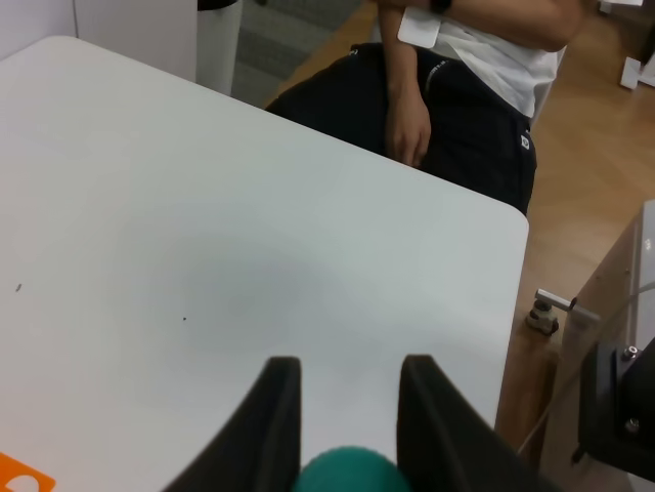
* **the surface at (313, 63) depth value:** 2.0 meters
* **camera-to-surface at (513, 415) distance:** 1.2 meters
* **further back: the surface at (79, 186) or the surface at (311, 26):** The surface at (311, 26)
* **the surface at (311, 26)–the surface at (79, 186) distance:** 1.8 meters
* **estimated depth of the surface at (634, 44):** 2.7 meters
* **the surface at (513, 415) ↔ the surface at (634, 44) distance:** 2.1 meters
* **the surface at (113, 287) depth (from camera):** 0.4 meters
